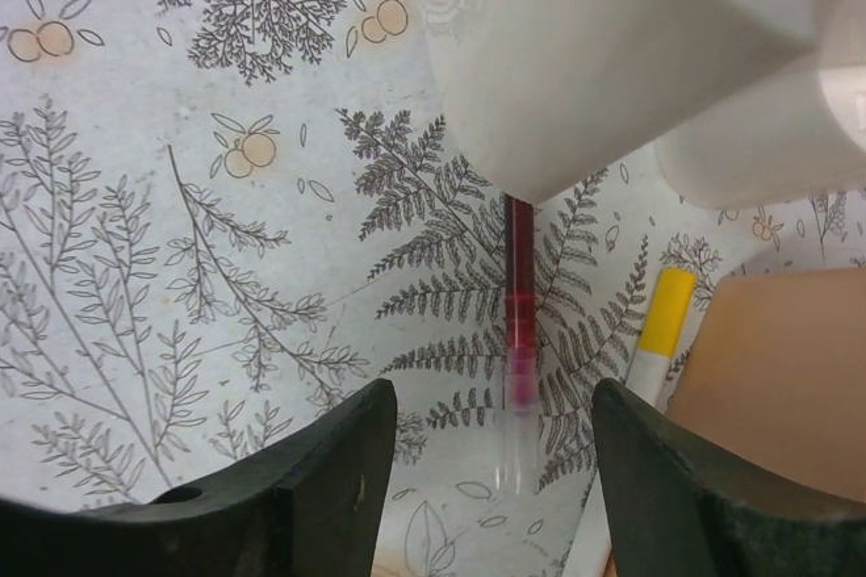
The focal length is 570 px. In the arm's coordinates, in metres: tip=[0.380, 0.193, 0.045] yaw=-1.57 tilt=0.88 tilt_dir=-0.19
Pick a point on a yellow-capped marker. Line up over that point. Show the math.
Yellow-capped marker: at (655, 354)
Going straight down, the gripper lands at: (467, 374)
Gap right in the picture ~ 0.064 m
Gap up in the picture ~ 0.006 m
Picture right, in the arm's axes = (cos(yaw), sin(yaw)) = (cos(-1.57), sin(-1.57)) = (0.001, -1.000)
Picture up, in the arm's axes = (-sin(yaw), cos(yaw)) = (1.000, 0.001)
Move = gap right * picture right + gap up * picture up = 0.064 * (0.001, -1.000) + 0.006 * (1.000, 0.001) = (0.006, -0.064) m
New position = tip + move = (0.380, 0.193) + (0.006, -0.064) = (0.386, 0.129) m
Length of the move = sqrt(0.006**2 + (-0.064)**2) = 0.064 m
Lined up before moving (within 0.02 m)? 0.064 >= 0.02, so no
